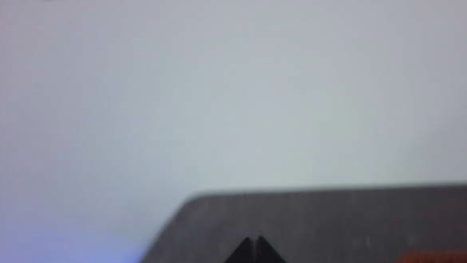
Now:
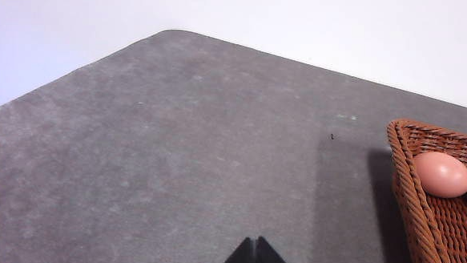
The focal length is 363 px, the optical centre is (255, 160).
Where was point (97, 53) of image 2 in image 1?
[134, 233]
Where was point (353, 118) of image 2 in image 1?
[368, 241]
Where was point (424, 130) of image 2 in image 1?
[430, 261]
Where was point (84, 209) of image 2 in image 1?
out of view
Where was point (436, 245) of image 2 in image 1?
out of view
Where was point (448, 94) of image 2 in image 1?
[450, 178]
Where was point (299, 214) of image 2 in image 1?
out of view
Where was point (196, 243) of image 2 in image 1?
out of view
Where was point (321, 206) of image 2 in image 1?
out of view
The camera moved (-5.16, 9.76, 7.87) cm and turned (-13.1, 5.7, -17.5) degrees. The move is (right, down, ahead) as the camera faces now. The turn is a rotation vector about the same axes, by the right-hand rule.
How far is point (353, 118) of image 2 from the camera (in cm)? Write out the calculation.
Same point in image 1: (368, 241)
Lens distortion: small
Corrected for the turn = (368, 241) rotated by (13.1, -5.7, 17.5) degrees = (311, 180)
Shift in y = 180 - 118 = 62 px
Pixels from centre = 180 - 160 = 20 px
Depth = (focal length * move down - pixels from centre * move ahead) / shift = (363 * 9.76 - 20 * 7.87) / 62 = (3542.88 - 157.4) / 62 = 3385.48 / 62 = 54.6 cm
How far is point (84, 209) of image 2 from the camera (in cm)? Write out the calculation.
Same point in image 1: out of view, so can't triangulate
Depth ≈ 28.3 cm
